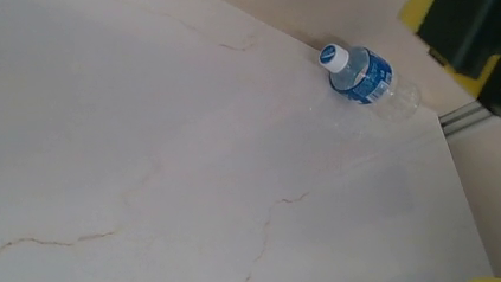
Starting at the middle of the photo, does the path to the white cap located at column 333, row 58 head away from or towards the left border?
Away from.
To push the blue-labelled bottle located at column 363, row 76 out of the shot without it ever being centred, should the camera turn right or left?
Left.
